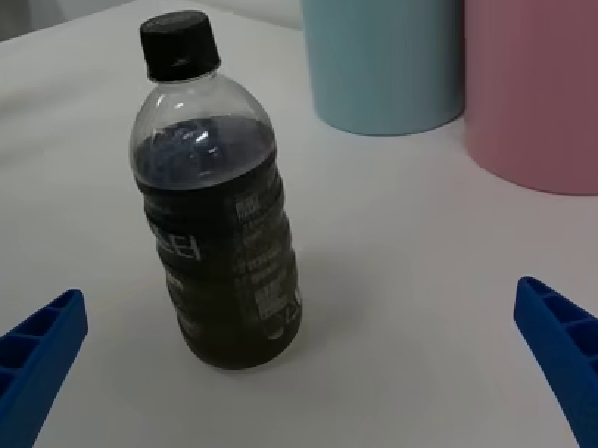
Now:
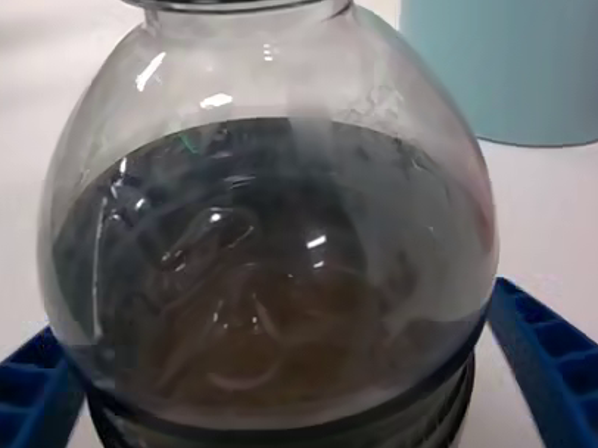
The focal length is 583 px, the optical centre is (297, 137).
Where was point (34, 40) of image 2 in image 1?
[57, 100]
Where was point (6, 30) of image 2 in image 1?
[34, 95]
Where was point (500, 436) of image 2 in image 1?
[346, 275]
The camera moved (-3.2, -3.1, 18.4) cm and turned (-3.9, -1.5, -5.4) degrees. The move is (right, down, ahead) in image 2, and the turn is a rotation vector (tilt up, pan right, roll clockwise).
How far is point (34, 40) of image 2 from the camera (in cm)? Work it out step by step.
Match in image 1: (57, 100)
Lens distortion: small
Without the rotation = (57, 100) rotated by (3.9, 1.5, 5.4) degrees = (79, 39)
Shift in x = 79 - 34 = 45 px
Pixels from centre = 79 - 297 = -218 px
Depth = (focal length * move right - pixels from centre * move ahead) / shift = (583 * (-3.2) - (-218) * 18.4) / 45 = (-1865.6 - (-4011.2)) / 45 = 2145.6 / 45 = 47.7 cm
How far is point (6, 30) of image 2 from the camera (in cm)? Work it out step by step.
Match in image 1: (34, 95)
Lens distortion: small
Without the rotation = (34, 95) rotated by (3.9, 1.5, 5.4) degrees = (57, 32)
Shift in x = 57 - 6 = 51 px
Pixels from centre = 57 - 297 = -240 px
Depth = (focal length * move right - pixels from centre * move ahead) / shift = (583 * (-3.2) - (-240) * 18.4) / 51 = (-1865.6 - (-4416)) / 51 = 2550.4 / 51 = 50.0 cm
